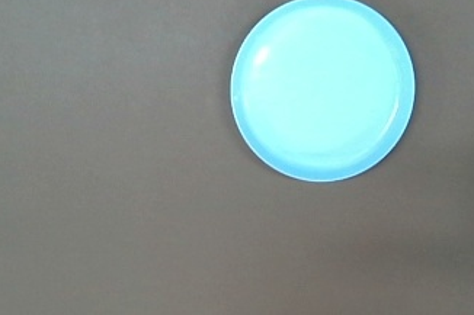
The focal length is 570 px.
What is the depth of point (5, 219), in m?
0.636
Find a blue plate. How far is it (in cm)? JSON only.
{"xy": [323, 79], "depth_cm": 58.1}
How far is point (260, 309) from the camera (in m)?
0.643
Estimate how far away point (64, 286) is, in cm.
64.9
